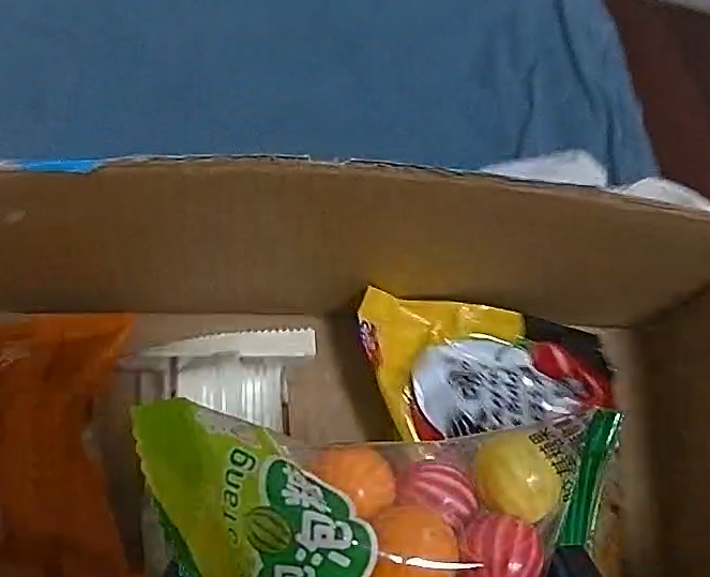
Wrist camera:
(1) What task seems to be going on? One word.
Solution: Packing
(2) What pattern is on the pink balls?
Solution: The pink balls have pale stripes.
(3) Looking at this photo, what's the depth of the white ridged packet at 233,374, in cm? Number only.
Solution: 23.5
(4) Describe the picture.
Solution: A cardboard box holds several colorful packets, including a clear-fronted green bag of round candies, with blue fabric behind the box.
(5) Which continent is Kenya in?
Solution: Kenya is in Africa.
